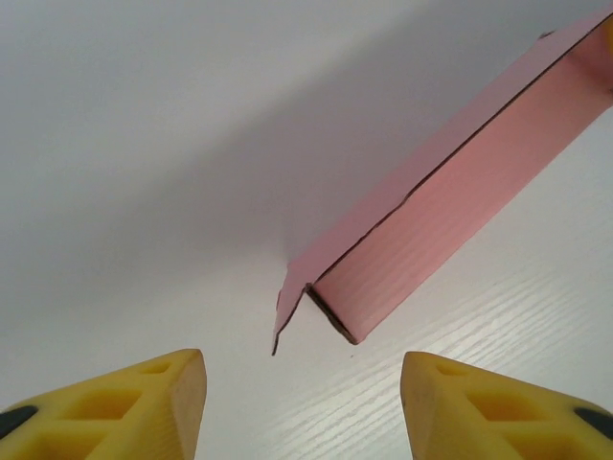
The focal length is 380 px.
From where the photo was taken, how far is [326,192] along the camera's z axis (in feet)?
0.81

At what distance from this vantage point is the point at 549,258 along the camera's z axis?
252mm

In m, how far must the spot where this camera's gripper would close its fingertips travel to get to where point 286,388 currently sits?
0.16

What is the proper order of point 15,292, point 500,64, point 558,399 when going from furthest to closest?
point 500,64 > point 15,292 > point 558,399

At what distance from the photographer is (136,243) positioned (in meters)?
0.24

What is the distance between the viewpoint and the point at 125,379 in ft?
0.24

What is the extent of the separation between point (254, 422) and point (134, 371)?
0.18 metres

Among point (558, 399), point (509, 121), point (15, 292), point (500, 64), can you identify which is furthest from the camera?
point (500, 64)

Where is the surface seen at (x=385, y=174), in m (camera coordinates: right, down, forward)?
(0.055, -0.037, 0.251)

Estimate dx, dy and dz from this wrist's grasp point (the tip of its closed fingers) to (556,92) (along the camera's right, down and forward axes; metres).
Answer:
(0.103, -0.092, 0.061)

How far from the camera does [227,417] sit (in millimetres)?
235

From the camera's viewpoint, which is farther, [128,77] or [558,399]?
[128,77]

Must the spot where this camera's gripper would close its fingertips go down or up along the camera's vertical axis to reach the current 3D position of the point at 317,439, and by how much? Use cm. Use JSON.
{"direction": "down", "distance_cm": 9.8}

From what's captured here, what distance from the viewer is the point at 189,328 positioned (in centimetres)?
23.7

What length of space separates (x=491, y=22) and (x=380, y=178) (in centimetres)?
14.0

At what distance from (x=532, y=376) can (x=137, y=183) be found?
0.29 m

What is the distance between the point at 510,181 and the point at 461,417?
0.400ft

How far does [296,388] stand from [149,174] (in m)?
0.17

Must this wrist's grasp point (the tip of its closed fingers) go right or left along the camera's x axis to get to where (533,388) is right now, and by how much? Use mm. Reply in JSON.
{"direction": "right", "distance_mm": 42}

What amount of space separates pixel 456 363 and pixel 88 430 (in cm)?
7.2

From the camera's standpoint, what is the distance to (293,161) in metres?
0.25

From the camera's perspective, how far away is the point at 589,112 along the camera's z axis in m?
0.16

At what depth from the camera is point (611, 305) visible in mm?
252

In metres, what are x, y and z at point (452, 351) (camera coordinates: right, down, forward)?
(0.098, 0.079, 0.245)

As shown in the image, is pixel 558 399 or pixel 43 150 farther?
pixel 43 150

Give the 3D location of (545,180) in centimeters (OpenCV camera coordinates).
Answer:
(16.7, -3.4, 25.6)
